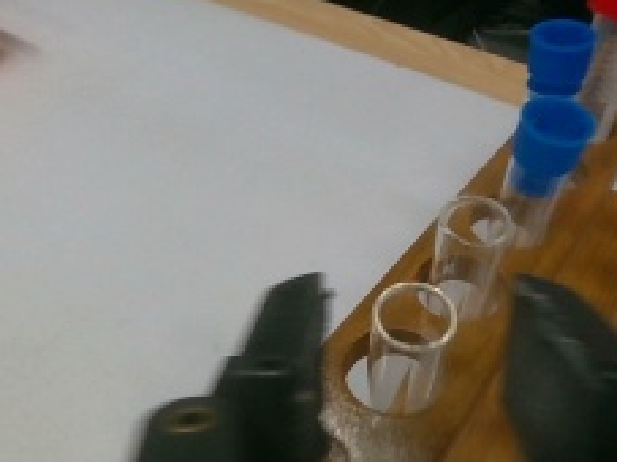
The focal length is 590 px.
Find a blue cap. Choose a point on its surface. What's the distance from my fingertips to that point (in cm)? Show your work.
Where the fingertips would meet: at (404, 327), depth ≈ 11.2 cm
Blue cap: at (555, 55), depth ≈ 14.6 cm
Forward = object depth - fingertip depth = 14.6 - 11.2 = 3.4 cm
Right of the fingertips ≈ 4.0 cm
Down from the fingertips ≈ -6.5 cm
Total distance = sqrt(forward^2 + right^2 + down^2) = sqrt(3.4^2 + 4.0^2 + (-6.5)^2) = 8.4 cm
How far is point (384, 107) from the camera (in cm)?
36.4
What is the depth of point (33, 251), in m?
0.272
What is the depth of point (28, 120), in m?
0.348
